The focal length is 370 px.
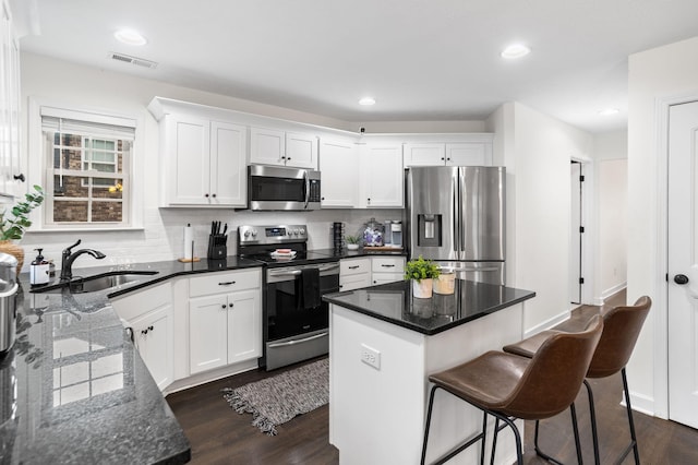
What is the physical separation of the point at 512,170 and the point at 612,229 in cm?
332

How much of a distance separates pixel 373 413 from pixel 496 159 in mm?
3340

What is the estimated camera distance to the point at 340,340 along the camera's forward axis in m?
1.96

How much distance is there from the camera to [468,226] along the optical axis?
3.84 m

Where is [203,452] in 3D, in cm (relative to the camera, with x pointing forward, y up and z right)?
(213, -126, -84)

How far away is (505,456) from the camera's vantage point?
202 centimetres

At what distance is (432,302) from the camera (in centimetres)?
189

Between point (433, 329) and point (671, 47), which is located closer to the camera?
point (433, 329)

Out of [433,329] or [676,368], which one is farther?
[676,368]

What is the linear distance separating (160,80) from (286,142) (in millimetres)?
1211

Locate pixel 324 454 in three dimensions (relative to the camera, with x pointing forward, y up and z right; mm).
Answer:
(2129, -1273, -141)

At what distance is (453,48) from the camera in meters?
2.68

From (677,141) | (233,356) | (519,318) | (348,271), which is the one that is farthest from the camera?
(348,271)

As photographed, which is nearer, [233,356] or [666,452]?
[666,452]

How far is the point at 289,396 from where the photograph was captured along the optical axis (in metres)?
2.77

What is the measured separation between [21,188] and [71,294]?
1.30m

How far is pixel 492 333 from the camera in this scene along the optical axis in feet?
6.39

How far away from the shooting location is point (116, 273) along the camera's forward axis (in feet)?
9.04

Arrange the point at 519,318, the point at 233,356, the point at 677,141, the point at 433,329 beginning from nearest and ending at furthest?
the point at 433,329
the point at 519,318
the point at 677,141
the point at 233,356

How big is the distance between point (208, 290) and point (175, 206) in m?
0.80

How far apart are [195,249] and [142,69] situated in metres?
1.57

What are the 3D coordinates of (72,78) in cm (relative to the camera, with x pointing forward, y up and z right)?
(290, 121, -216)

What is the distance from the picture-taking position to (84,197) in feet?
10.0
